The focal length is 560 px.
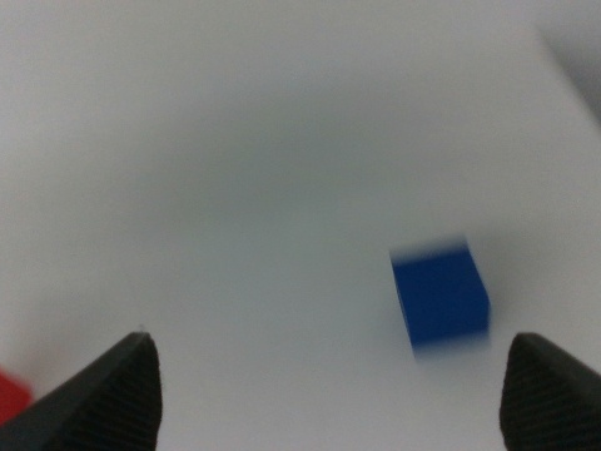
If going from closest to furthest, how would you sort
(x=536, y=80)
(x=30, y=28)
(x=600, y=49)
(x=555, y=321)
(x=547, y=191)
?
1. (x=555, y=321)
2. (x=547, y=191)
3. (x=536, y=80)
4. (x=30, y=28)
5. (x=600, y=49)

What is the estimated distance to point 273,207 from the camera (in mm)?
485

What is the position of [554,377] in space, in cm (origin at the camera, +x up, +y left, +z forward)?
(-2.6, -4.3, 9.8)

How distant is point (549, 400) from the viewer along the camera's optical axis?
0.099 m

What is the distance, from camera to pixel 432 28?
0.588 metres

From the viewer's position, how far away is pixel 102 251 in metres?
0.497

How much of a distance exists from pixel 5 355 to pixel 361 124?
0.360 m

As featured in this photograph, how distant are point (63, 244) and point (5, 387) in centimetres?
15.5

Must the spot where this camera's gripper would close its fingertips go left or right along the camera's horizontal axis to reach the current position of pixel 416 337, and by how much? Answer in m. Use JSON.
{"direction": "right", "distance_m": 0.068}

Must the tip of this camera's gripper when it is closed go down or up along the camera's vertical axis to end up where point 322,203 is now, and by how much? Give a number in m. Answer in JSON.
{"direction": "up", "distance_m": 0.051}

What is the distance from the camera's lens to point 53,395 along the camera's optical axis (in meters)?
0.089

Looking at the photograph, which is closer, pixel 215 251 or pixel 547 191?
pixel 547 191

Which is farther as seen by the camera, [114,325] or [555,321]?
[114,325]

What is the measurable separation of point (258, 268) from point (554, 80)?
0.313 meters

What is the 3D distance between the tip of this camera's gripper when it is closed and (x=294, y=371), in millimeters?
271

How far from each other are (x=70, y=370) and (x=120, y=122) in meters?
0.303

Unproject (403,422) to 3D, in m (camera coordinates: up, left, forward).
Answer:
(-0.120, -0.063, 0.345)

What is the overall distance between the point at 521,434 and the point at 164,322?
0.355m

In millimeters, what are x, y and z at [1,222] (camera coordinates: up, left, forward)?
(3, 294, 556)

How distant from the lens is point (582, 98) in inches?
26.42

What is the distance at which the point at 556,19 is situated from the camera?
1.940 feet

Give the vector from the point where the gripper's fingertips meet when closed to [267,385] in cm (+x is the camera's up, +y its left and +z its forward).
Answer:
(-7.5, 2.8, 26.1)

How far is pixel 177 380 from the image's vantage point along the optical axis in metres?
0.397

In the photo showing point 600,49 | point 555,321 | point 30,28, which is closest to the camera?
point 555,321

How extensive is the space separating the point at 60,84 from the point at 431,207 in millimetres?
418

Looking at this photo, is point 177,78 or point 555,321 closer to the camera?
point 555,321

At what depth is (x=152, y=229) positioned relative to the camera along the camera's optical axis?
0.500 meters
